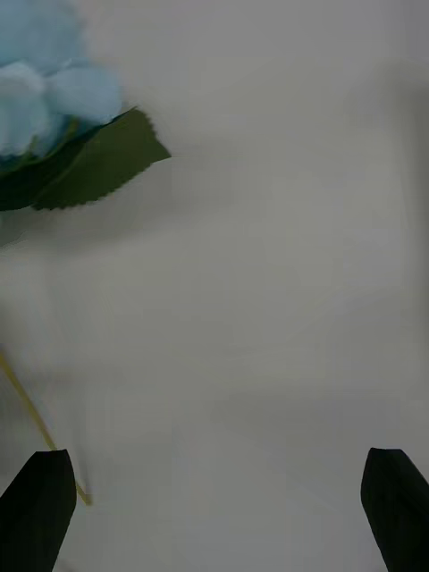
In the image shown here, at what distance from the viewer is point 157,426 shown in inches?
8.97

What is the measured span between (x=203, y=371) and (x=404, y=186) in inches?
6.51

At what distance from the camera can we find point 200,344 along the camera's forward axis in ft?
0.72

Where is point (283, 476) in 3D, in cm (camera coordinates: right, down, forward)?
(5.1, 13.1, 24.2)

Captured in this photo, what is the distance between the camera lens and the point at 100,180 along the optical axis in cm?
19.6

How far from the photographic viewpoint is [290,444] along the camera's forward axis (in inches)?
9.32

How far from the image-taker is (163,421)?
0.23 m

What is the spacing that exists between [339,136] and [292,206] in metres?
0.05

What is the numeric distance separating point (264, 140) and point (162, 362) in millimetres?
144

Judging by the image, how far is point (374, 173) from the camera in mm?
204

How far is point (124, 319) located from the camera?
212 mm

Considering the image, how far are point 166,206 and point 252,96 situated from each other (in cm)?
7.7

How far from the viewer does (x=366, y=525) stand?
25.5 centimetres

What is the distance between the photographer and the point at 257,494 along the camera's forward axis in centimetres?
24.3

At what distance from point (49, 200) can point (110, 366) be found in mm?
104

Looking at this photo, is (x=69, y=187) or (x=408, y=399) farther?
(x=408, y=399)

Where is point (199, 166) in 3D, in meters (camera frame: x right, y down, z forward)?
(-0.006, -0.068, 0.198)

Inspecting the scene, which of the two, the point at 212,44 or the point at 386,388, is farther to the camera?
the point at 386,388

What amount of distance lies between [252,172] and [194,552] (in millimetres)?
264

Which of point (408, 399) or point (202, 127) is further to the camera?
point (408, 399)

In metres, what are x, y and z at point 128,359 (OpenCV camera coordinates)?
(-0.051, 0.045, 0.217)
